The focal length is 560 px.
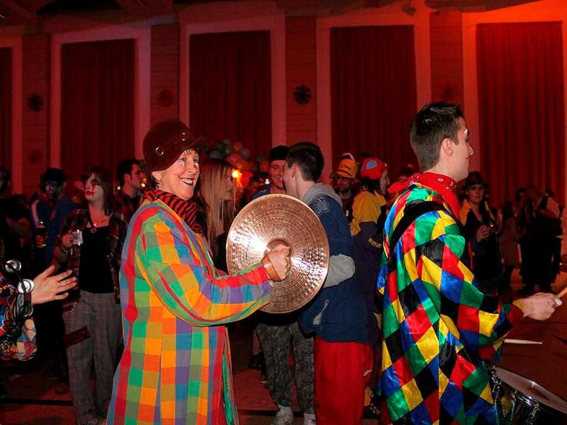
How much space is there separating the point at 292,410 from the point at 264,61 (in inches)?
391

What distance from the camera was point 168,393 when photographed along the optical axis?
1.77 m

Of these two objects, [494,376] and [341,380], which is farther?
[341,380]

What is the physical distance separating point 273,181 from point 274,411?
175 centimetres

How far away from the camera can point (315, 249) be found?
2.22 metres

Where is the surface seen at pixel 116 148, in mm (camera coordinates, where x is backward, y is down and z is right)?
(-13156, -1525, -3959)

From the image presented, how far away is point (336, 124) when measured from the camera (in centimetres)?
1244

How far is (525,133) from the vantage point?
40.2 feet

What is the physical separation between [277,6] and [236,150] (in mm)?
4255

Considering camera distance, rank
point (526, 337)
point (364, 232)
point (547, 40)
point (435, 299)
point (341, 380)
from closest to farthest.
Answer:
point (435, 299)
point (341, 380)
point (364, 232)
point (526, 337)
point (547, 40)

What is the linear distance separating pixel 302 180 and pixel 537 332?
171 inches

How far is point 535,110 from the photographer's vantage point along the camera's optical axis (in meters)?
12.2

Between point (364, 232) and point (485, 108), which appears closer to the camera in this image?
point (364, 232)

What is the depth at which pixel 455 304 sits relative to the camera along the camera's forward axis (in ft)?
5.67

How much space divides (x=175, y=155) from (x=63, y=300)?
241cm

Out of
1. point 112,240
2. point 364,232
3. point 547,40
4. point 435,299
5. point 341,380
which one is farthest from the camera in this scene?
point 547,40

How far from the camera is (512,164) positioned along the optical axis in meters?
12.2

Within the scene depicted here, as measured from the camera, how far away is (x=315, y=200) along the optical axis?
2883 mm

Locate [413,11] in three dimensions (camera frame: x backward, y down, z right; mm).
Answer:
(-12273, -4439, 2876)

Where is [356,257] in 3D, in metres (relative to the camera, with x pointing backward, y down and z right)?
(-3.16, 0.25, 0.41)

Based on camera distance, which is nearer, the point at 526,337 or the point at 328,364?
the point at 328,364

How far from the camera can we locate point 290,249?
2166 millimetres

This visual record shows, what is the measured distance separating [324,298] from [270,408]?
1616 millimetres
